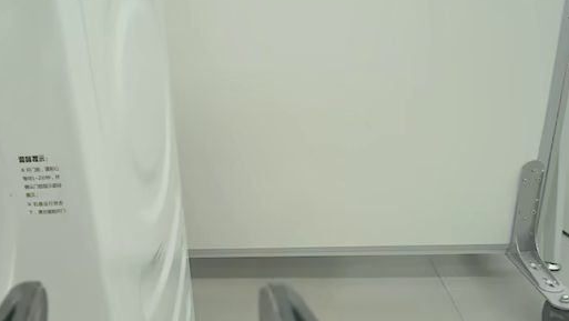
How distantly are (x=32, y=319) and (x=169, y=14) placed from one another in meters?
0.848

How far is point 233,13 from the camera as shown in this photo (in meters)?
0.887

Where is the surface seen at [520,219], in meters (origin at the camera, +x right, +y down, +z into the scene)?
(0.388, 0.106, 1.043)

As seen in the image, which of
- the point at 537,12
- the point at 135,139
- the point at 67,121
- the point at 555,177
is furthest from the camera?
the point at 555,177

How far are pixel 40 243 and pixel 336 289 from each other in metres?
0.761

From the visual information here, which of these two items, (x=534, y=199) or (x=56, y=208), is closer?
(x=56, y=208)

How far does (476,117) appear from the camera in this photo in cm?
97.4

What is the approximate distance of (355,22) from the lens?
2.979 ft

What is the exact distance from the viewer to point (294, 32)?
90.5cm

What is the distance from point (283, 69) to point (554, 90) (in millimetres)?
398

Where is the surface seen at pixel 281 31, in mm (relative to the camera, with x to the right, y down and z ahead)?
(-9, -194, 903)

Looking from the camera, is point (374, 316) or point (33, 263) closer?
point (33, 263)

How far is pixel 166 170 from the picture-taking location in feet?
2.155

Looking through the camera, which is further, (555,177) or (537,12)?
(555,177)

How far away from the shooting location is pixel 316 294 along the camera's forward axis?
1021mm

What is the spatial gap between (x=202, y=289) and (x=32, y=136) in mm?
733

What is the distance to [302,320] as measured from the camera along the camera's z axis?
0.095 m

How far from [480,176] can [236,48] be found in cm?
45.3

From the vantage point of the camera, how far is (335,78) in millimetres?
936

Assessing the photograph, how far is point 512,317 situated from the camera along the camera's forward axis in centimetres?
96.9

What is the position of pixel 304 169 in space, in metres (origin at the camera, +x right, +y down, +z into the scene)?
(0.033, 0.018, 0.988)

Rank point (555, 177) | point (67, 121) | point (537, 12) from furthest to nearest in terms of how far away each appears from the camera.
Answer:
point (555, 177), point (537, 12), point (67, 121)

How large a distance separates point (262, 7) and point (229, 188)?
0.302m
